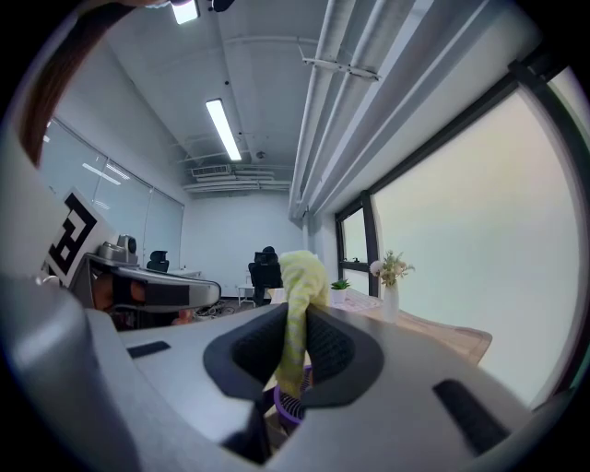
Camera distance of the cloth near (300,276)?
Approximately 0.11 meters.

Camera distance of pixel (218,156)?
Approximately 2.78 meters.

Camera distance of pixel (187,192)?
Approximately 3.14 meters.

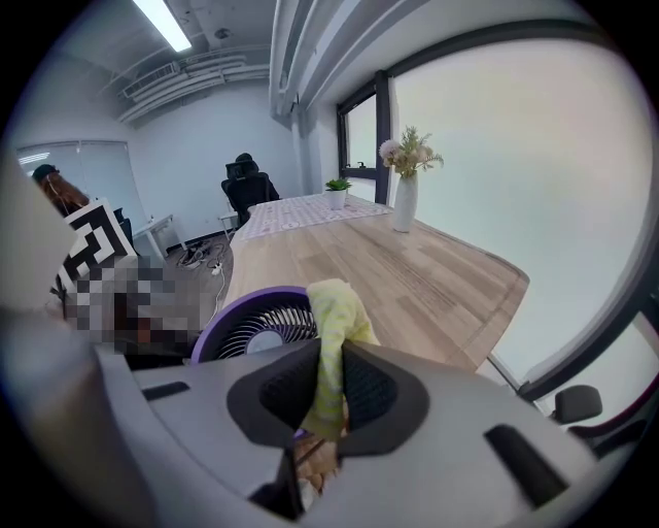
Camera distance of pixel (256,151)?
Approximately 2.25 meters.

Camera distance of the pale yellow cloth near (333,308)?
Approximately 0.11 meters.

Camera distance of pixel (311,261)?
Approximately 0.39 meters.

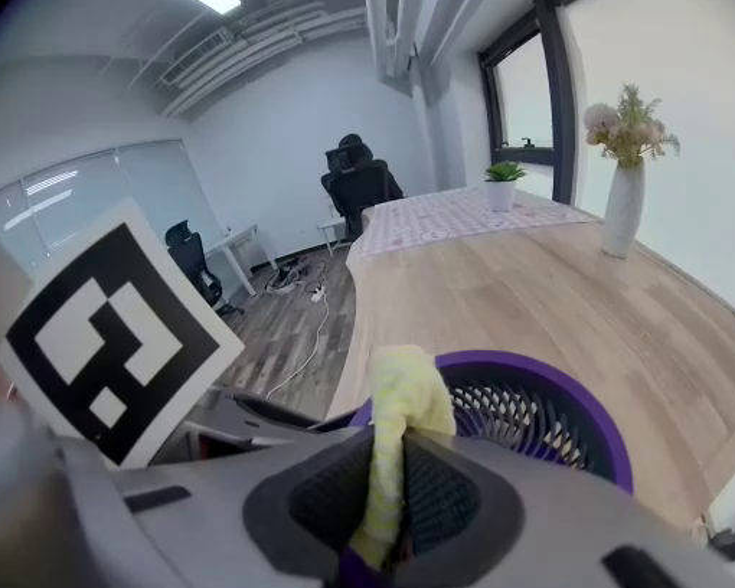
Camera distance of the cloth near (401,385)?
Approximately 0.10 meters.

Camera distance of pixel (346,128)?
Approximately 2.50 meters.

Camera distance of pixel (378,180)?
Approximately 1.62 meters.

